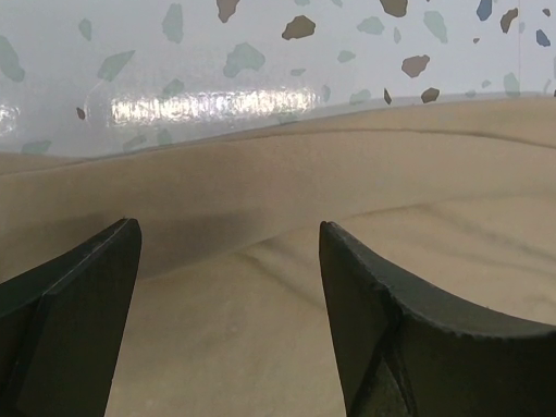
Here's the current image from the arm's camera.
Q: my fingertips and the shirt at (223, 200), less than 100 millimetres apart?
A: yes
